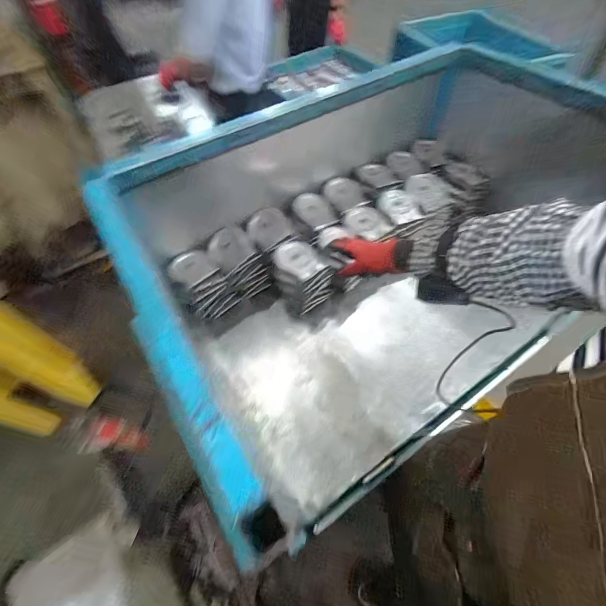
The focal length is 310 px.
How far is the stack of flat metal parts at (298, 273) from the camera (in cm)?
80.3
